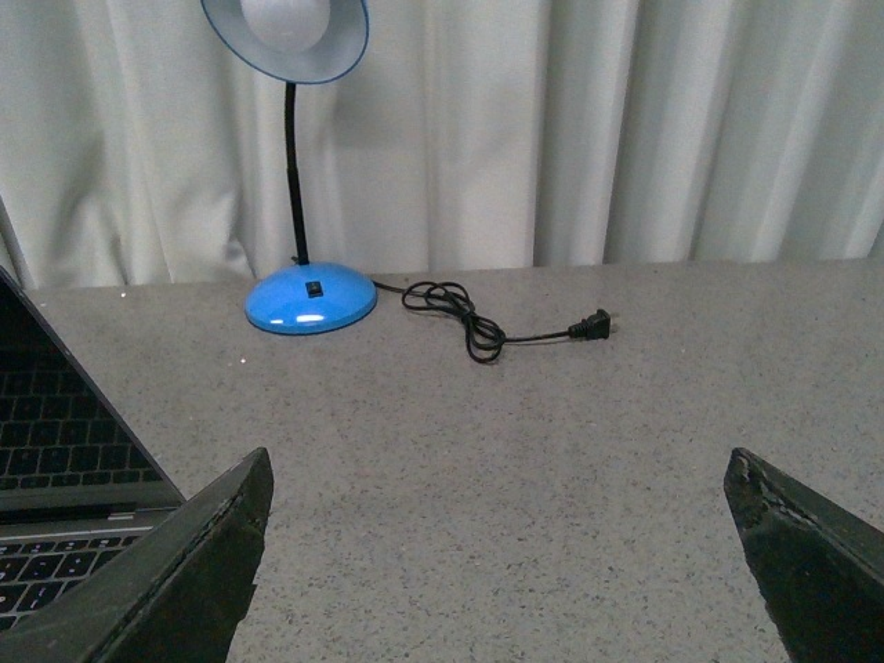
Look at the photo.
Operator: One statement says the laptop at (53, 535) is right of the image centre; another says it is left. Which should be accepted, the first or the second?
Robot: The second.
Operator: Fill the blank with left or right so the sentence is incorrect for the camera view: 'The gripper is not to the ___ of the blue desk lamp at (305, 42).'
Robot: Right.
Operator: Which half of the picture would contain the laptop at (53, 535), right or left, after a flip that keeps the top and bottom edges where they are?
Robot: Right.
